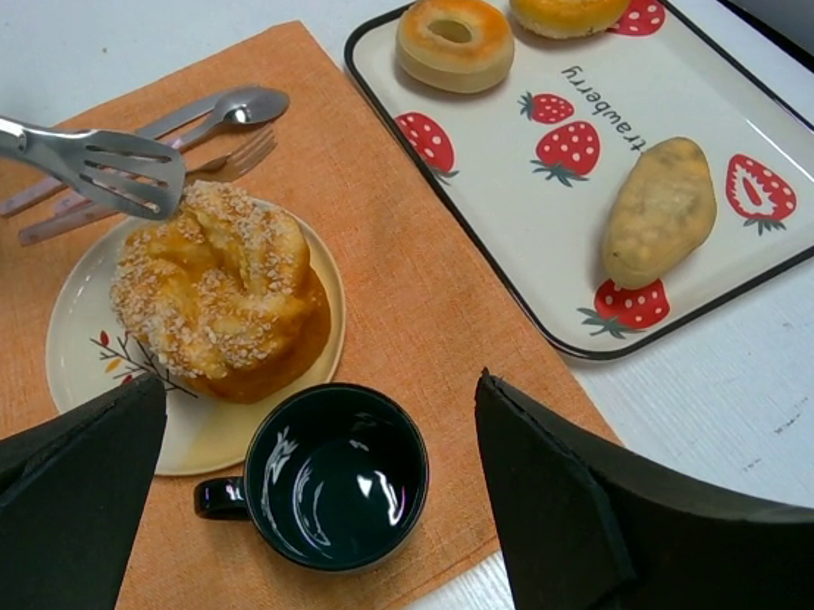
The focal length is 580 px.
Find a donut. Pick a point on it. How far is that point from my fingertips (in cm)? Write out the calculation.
Where the fingertips would meet: pixel (319, 389), depth ≈ 14.9 cm
Donut: pixel (453, 37), depth ≈ 46.4 cm
Ahead = object depth - fingertip depth = 46.4 - 14.9 = 31.5 cm
Right of the fingertips ≈ 9.5 cm
Down from the fingertips ≈ -25.0 cm
Total distance = sqrt(ahead^2 + right^2 + down^2) = sqrt(31.5^2 + 9.5^2 + (-25.0)^2) = 41.3 cm
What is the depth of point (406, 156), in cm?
44.1
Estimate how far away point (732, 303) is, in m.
0.383
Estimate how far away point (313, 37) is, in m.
0.508
